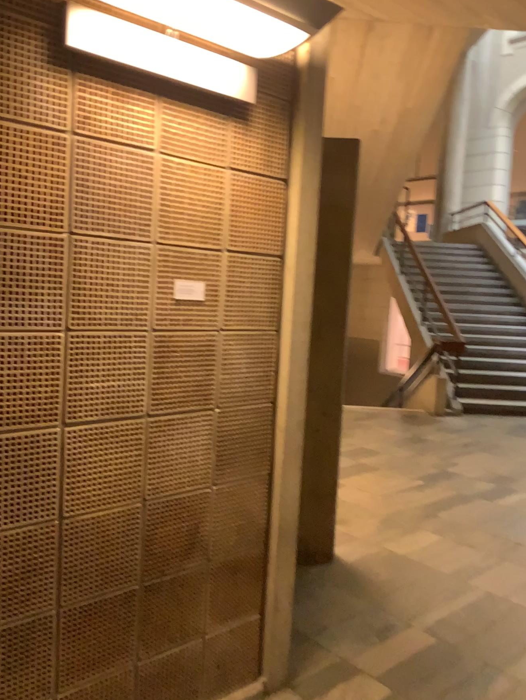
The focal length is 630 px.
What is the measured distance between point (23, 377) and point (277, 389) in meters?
0.88

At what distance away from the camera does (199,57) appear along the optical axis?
1.78m

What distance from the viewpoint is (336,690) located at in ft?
7.72

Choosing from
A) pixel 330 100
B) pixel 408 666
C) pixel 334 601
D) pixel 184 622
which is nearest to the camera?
pixel 184 622

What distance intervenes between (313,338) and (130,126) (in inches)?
68.3

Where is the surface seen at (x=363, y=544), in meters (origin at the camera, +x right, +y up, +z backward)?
(0.59, -1.15, -3.73)

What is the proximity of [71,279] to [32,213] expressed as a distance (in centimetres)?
19

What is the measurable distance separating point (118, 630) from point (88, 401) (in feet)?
2.31

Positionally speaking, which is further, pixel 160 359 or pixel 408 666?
pixel 408 666

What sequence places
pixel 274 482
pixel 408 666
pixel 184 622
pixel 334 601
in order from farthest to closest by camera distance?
pixel 334 601, pixel 408 666, pixel 274 482, pixel 184 622

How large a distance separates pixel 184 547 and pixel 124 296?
0.82m

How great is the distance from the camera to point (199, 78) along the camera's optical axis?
1.79m

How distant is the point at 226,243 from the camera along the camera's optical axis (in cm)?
198

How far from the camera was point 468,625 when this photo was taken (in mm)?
2871

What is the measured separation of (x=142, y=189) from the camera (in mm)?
1771

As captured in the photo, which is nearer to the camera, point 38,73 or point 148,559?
point 38,73

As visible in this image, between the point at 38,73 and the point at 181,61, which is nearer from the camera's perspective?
the point at 38,73

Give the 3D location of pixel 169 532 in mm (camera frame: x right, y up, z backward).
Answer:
(-287, -563, -1963)

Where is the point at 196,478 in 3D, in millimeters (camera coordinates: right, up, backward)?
(-210, -408, -2012)

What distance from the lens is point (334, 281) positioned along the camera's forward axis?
3.38 meters

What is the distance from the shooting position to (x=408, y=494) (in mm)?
4676

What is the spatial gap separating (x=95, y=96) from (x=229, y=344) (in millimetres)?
819

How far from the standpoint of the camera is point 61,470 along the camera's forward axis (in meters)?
1.70
